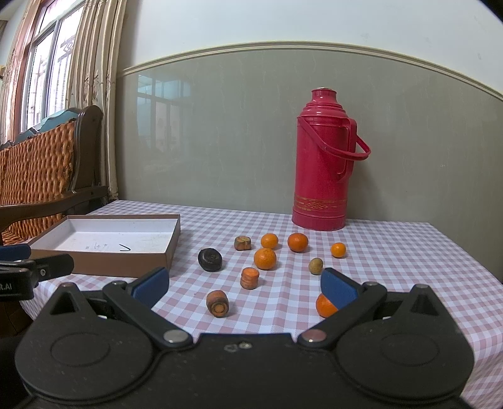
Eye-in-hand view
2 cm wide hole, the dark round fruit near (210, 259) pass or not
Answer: nope
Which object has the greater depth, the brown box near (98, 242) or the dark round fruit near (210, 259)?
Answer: the brown box
